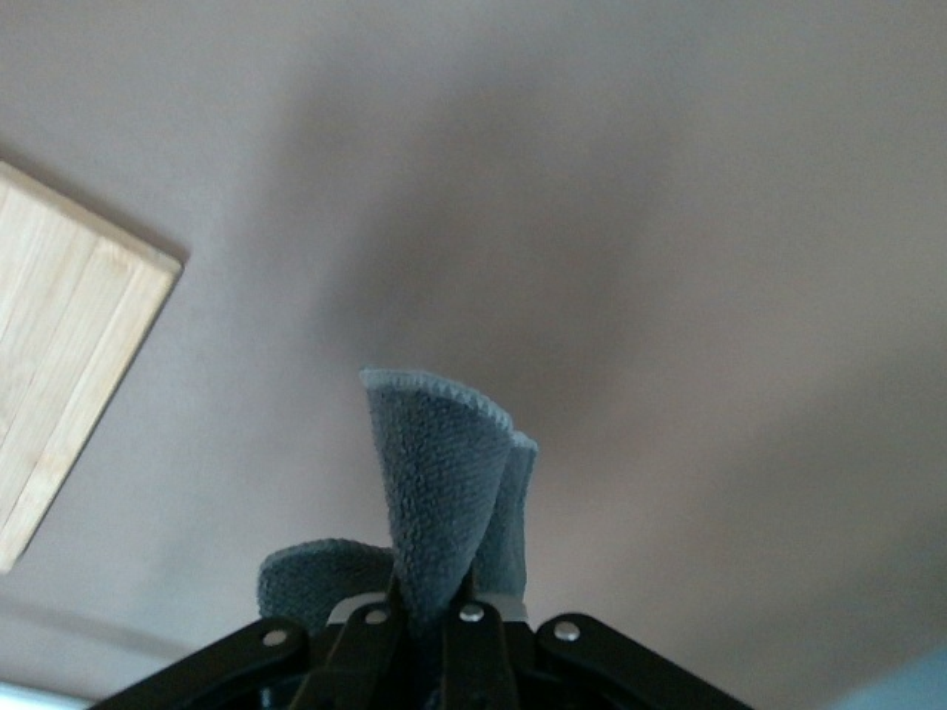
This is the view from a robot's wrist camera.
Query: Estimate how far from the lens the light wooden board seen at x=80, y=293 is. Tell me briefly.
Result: Looks like 0.324 m.
